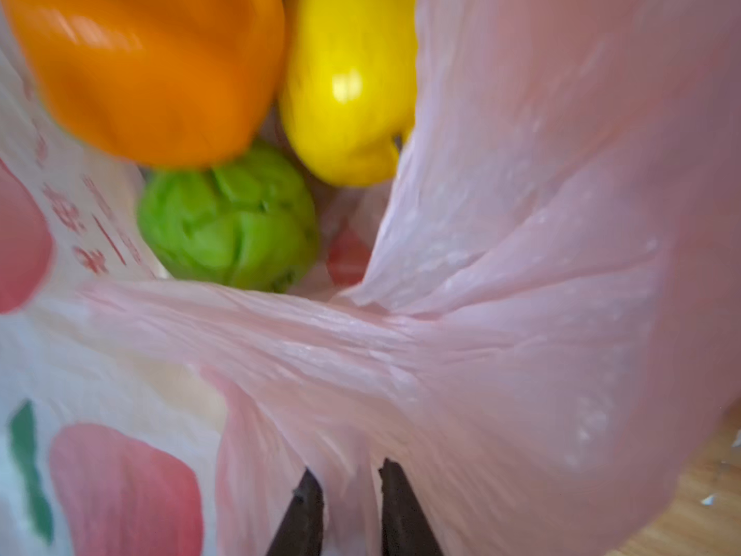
> how much further forward from the jaw tips to the yellow fruit at [349, 83]
2.0 inches
> For this frame, decide whether the end effector is aligned with the yellow fruit at [349, 83] to within 2 inches. Reply YES or NO.
NO
